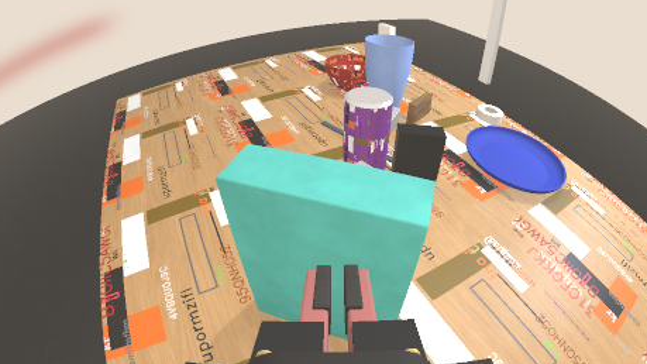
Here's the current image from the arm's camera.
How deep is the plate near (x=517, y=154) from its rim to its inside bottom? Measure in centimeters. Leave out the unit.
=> 1.9
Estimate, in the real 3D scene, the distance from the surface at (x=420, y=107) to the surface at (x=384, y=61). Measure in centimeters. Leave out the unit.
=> 11.7
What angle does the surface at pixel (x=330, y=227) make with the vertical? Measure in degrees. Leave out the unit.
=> 0
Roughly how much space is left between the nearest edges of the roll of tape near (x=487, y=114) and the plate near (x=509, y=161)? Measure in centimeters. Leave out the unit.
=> 5.1
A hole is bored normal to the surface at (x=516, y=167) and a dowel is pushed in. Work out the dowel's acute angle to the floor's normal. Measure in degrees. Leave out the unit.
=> 0
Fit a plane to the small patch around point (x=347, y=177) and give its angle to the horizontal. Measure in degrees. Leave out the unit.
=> 0
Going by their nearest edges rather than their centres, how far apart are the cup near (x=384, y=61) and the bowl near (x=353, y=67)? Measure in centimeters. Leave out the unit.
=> 1.8
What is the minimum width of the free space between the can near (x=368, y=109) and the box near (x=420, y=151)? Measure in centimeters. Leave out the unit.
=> 1.2
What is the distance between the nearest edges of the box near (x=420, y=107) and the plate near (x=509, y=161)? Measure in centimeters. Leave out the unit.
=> 10.8
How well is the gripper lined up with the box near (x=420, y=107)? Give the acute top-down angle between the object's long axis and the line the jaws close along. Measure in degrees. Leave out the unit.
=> 50
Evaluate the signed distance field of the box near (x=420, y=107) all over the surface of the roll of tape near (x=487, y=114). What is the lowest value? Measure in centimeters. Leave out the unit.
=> 11.0
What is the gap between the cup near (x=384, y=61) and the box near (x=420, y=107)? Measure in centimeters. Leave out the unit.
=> 3.3
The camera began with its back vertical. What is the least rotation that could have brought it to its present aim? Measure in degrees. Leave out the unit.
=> 39
